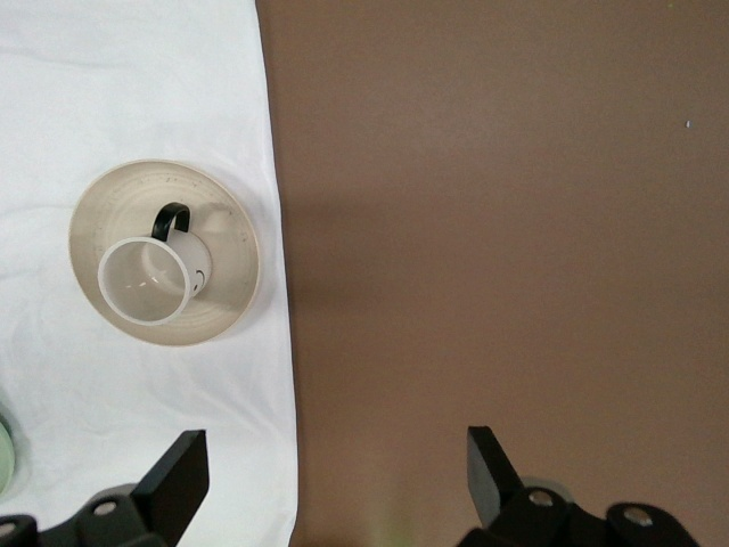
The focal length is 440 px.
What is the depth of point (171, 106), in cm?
49.7
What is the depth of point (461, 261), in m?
0.547
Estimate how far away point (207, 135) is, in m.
0.505
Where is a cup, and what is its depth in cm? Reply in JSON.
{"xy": [150, 276], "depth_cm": 54.3}
